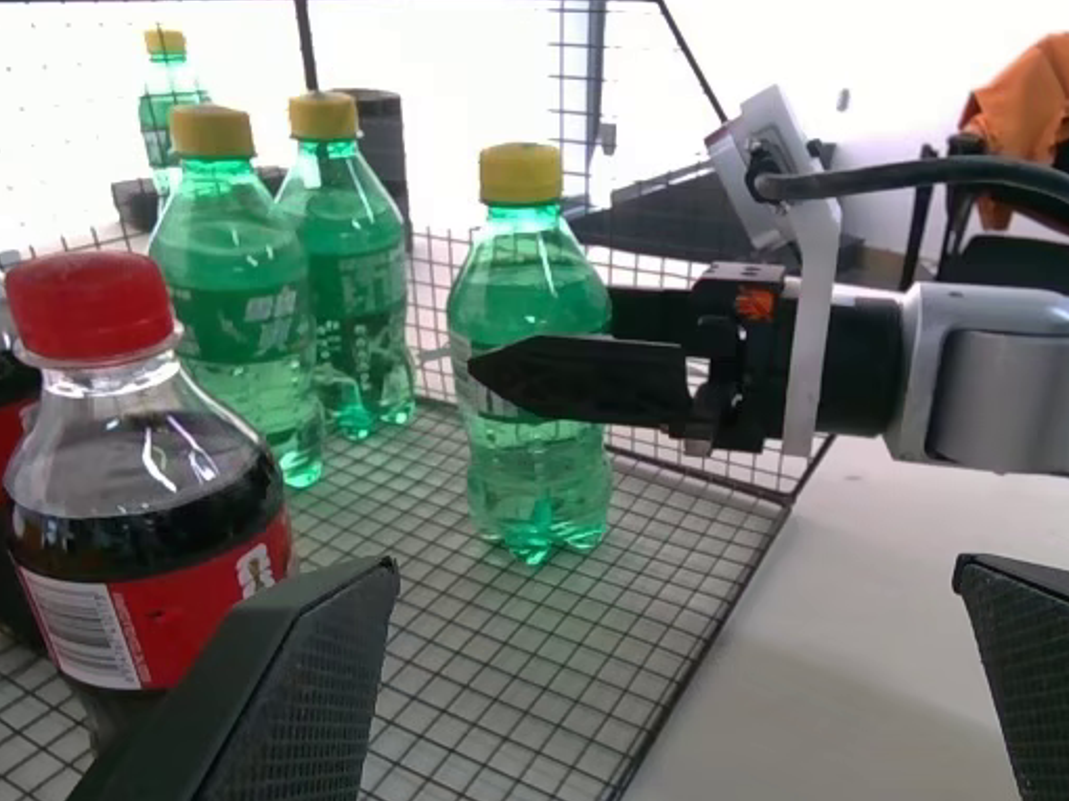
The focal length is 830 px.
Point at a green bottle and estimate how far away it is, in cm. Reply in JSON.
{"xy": [533, 470], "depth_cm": 32.2}
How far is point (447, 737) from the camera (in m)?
0.268
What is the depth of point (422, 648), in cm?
30.1
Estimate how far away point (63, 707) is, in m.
0.270
